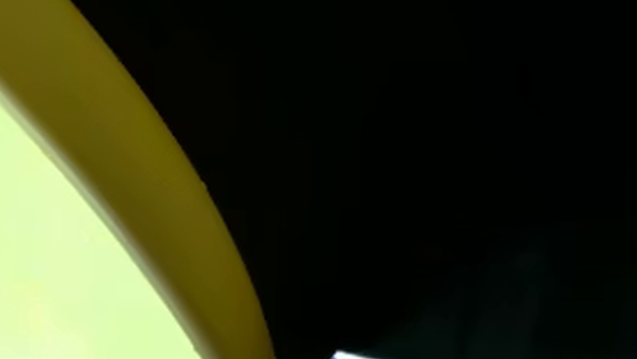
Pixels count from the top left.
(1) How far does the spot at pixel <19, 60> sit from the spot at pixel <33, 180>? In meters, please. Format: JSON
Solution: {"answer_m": 0.035}
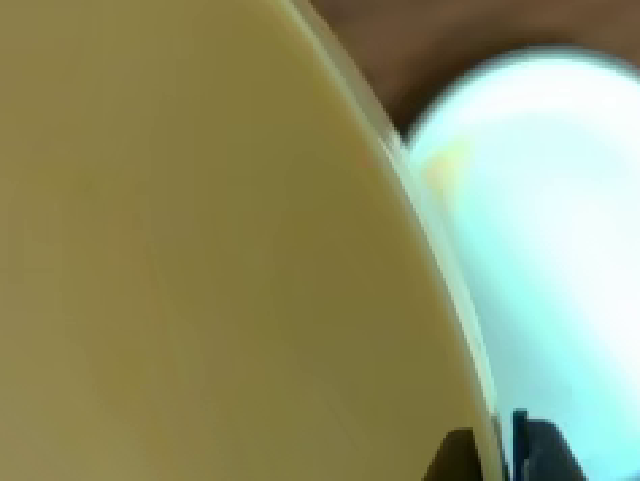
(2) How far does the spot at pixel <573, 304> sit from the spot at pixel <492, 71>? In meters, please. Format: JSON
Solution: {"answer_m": 0.100}
